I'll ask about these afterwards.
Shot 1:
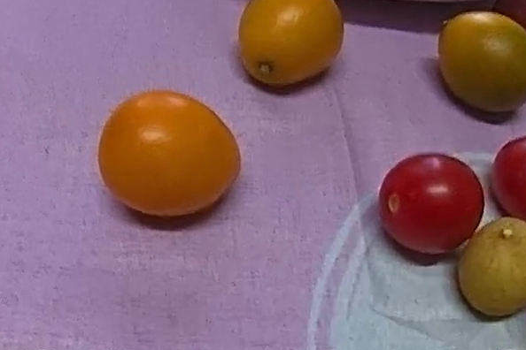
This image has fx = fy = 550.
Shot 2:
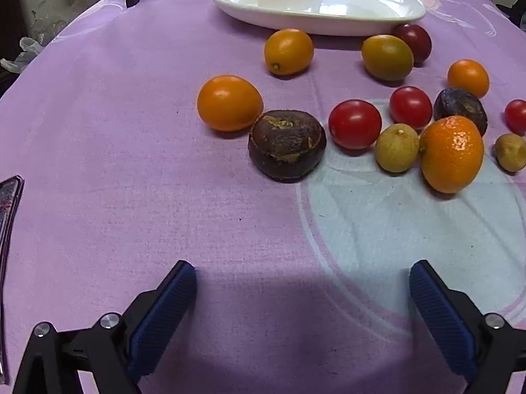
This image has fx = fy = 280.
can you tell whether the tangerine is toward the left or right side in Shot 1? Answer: left
